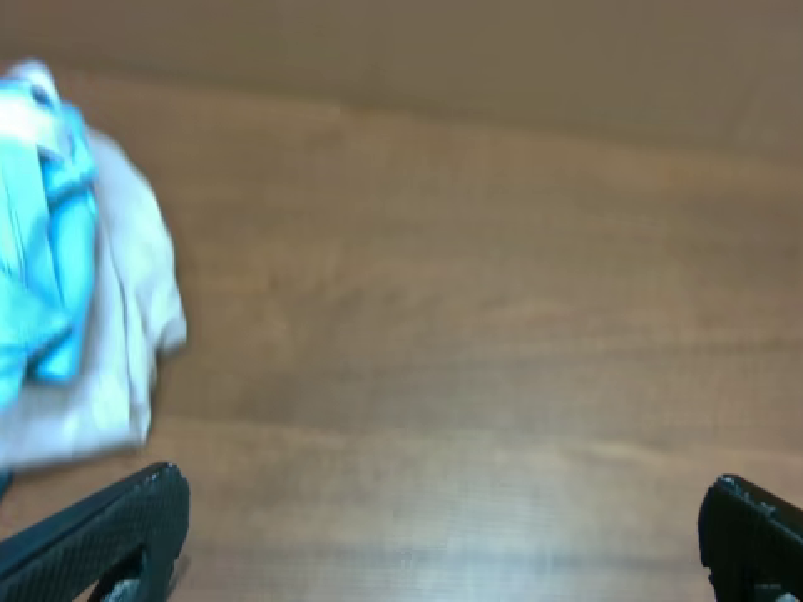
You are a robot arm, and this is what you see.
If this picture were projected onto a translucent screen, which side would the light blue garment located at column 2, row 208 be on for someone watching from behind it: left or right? right
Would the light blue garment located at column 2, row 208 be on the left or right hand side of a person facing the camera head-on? right
